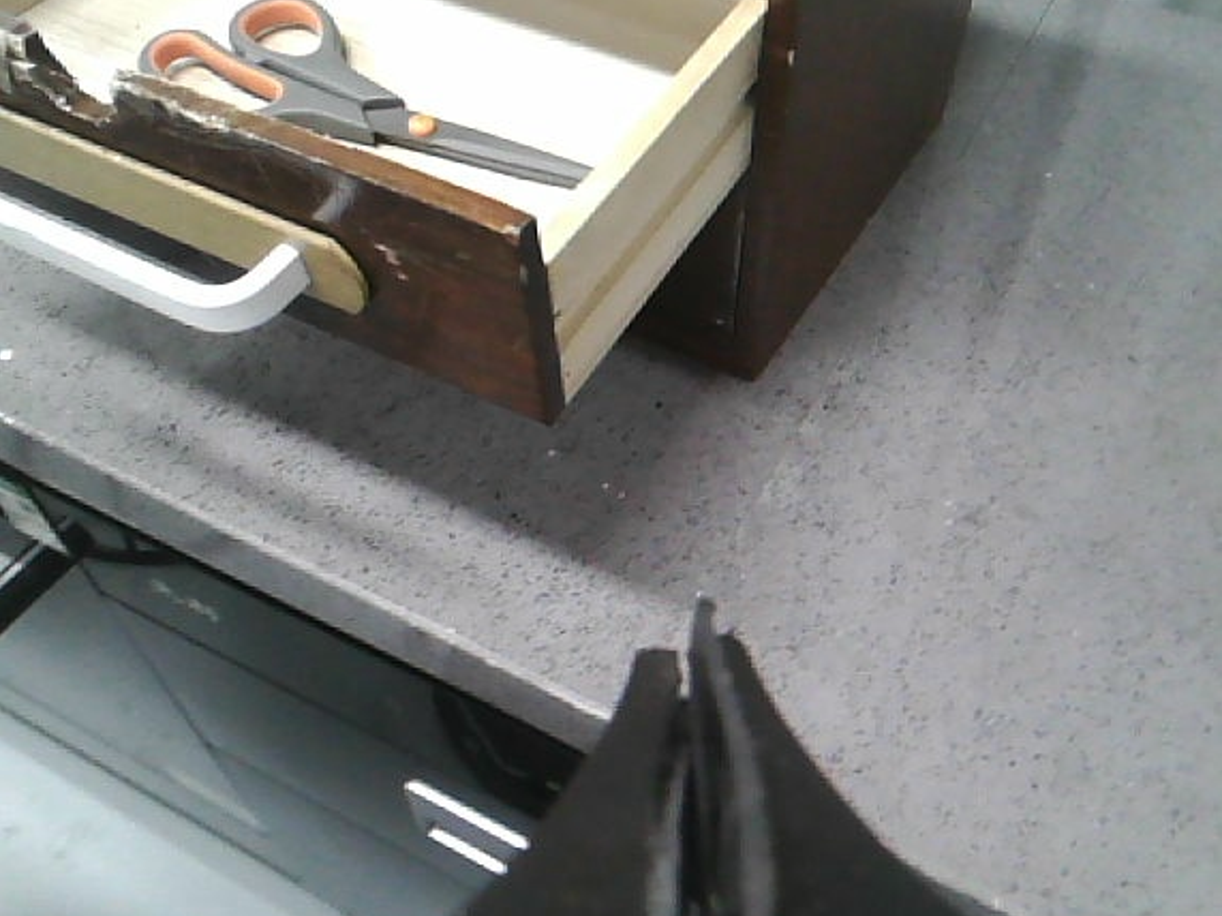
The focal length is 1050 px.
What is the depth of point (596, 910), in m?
0.067
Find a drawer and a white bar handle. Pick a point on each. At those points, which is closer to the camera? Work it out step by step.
Drawer: at (604, 56), depth ≈ 42.3 cm
White bar handle: at (234, 307), depth ≈ 29.9 cm
Comparison: 29.9 < 42.3
Answer: white bar handle
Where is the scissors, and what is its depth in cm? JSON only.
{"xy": [313, 88], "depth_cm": 39.5}
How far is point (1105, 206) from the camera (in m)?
0.576
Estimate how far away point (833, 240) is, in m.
0.510
